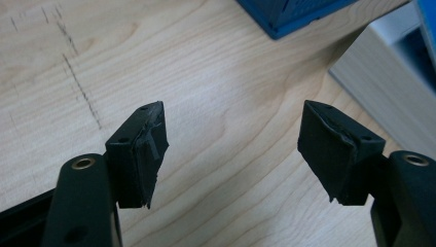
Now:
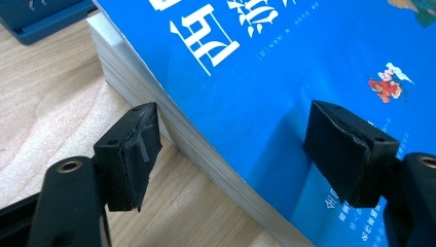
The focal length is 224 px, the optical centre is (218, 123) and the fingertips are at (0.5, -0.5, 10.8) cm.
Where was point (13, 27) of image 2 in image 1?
[274, 27]
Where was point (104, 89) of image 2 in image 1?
[325, 80]
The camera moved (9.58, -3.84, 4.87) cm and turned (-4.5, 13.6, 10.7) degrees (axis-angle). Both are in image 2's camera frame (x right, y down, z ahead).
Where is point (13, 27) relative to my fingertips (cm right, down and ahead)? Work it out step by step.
Match in image 1: (274, 27)
Lens distortion: small
With the camera's turn undone = (274, 27) rotated by (4.5, -13.6, -10.7) degrees = (200, 4)
Disparity in x = 200 - 13 = 187 px
Pixels from centre = 200 - 218 = -18 px
Depth = (focal length * move right - pixels from centre * move ahead) / disparity = (224 * 9.58 - (-18) * 4.87) / 187 = (2145.92 - (-87.66)) / 187 = 2233.58 / 187 = 11.9 cm
Right of the camera = (x - centre x) * depth / focal length = (13 - 218) * 11.9 / 224 = -10.9 cm
Down from the camera = (y - centre y) * depth / focal length = (27 - 123) * 11.9 / 224 = -5.1 cm
From the fingertips = (right, down, depth) - fingertips = (-10.9, -5.1, 11.9) - (0.5, -0.5, 10.8) = (-11.4, -4.6, 1.1) cm
Between the fingers? no
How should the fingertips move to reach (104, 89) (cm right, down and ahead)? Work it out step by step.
Match in image 1: (325, 80)
Lens distortion: small
With the camera's turn undone = (325, 80) rotated by (4.5, -13.6, -10.7) degrees = (256, 52)
Disparity in x = 256 - 104 = 152 px
Pixels from centre = 256 - 218 = 38 px
Depth = (focal length * move right - pixels from centre * move ahead) / disparity = (224 * 9.58 - 38 * 4.87) / 152 = (2145.92 - 185.06) / 152 = 1960.86 / 152 = 12.9 cm
Right of the camera = (x - centre x) * depth / focal length = (104 - 218) * 12.9 / 224 = -6.6 cm
Down from the camera = (y - centre y) * depth / focal length = (89 - 123) * 12.9 / 224 = -2.0 cm
From the fingertips = (right, down, depth) - fingertips = (-6.6, -2.0, 12.9) - (0.5, -0.5, 10.8) = (-7.1, -1.5, 2.1) cm
Between the fingers? no
